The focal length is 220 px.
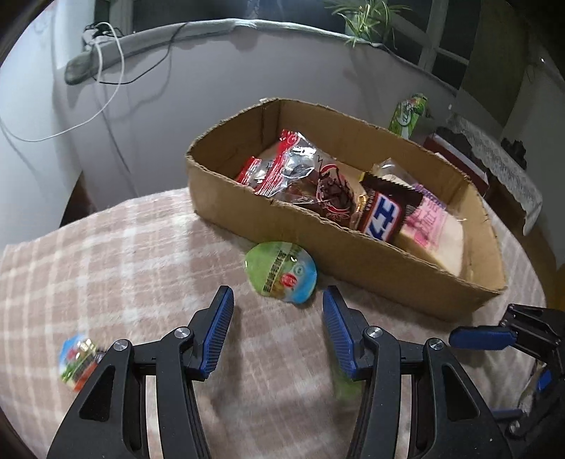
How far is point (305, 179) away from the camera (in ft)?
0.379

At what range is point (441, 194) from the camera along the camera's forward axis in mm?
212

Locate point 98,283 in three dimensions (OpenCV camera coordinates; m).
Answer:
(-0.143, 0.038, 0.126)

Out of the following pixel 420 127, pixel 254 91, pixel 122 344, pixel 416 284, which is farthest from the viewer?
pixel 420 127

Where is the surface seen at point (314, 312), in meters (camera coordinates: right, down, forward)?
(0.024, 0.052, 0.140)

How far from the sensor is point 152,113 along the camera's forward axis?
412 millimetres

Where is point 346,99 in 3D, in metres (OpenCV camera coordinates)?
(0.221, -0.443, 0.585)

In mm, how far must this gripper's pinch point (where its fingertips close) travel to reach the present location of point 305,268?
22

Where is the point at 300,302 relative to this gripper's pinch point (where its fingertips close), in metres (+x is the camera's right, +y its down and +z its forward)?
(0.015, 0.010, 0.008)

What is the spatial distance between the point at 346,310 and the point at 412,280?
0.170ft

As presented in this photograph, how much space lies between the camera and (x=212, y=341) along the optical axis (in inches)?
3.10

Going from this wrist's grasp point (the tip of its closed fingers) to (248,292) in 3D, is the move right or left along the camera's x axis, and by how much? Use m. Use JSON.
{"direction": "left", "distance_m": 0.020}

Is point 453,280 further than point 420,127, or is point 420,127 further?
point 420,127

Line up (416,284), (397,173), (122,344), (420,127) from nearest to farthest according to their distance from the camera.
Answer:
1. (122,344)
2. (416,284)
3. (397,173)
4. (420,127)

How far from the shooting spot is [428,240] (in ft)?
0.459

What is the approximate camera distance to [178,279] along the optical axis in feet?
0.466

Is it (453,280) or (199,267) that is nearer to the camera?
(453,280)

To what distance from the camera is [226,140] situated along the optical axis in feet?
0.574

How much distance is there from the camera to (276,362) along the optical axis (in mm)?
117

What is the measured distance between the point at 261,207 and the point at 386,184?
0.077 metres

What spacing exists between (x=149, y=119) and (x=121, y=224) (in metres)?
0.423

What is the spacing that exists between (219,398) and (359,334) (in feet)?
0.293

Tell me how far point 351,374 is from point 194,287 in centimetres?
11.5

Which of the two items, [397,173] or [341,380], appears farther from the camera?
[397,173]

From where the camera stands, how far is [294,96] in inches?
20.80

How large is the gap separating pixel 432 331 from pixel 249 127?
0.832 ft

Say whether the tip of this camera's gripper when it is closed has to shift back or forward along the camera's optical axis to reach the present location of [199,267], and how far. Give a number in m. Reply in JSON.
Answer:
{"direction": "forward", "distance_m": 0.020}
